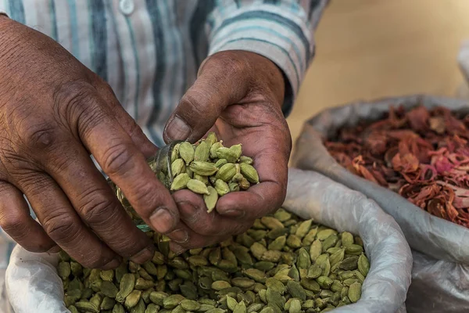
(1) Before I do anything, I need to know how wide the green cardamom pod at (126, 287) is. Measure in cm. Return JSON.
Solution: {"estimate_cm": 0.9}
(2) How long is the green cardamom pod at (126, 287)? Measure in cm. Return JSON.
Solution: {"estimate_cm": 2.0}
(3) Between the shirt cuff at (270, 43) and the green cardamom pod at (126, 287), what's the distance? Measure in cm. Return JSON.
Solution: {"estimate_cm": 21.3}
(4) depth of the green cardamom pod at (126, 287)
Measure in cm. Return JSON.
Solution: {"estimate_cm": 58.5}
